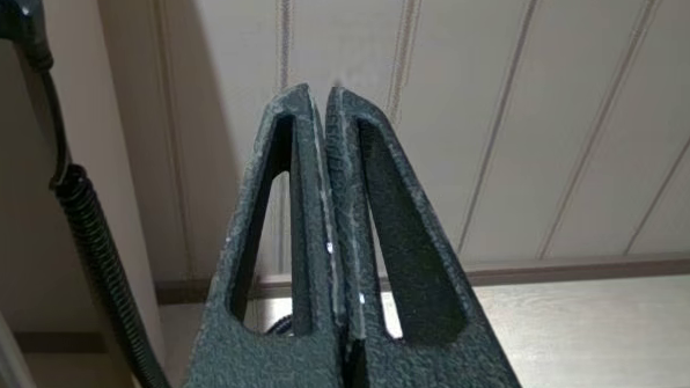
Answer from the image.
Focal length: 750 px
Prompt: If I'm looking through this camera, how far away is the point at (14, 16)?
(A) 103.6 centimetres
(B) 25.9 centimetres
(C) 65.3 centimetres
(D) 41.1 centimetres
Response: (D) 41.1 centimetres

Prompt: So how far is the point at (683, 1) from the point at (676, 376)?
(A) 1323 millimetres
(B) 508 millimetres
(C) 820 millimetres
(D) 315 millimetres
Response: (C) 820 millimetres

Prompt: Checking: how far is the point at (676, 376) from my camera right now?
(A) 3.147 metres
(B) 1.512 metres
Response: (B) 1.512 metres

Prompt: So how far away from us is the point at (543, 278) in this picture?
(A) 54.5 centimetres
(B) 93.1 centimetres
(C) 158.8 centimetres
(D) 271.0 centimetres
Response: (C) 158.8 centimetres

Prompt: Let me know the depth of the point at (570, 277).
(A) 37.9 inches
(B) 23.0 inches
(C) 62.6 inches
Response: (C) 62.6 inches

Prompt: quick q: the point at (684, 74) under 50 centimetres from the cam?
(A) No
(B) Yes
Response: (A) No

